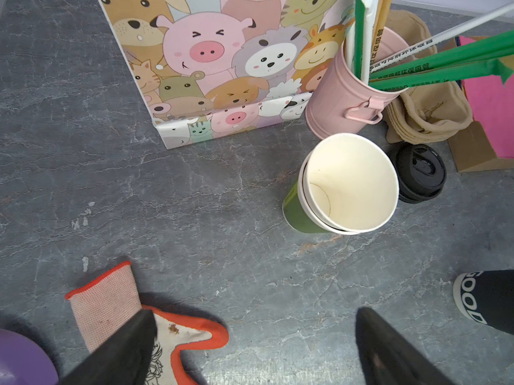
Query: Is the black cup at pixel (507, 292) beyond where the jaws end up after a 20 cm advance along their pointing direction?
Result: Nope.
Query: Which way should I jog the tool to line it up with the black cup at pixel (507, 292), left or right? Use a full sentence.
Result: Relative to the gripper, the black cup at pixel (507, 292) is on the right.
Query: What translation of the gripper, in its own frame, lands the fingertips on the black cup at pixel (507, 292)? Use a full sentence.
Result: The gripper should go 29.8 cm to the right, 12.2 cm down and 12.1 cm forward.
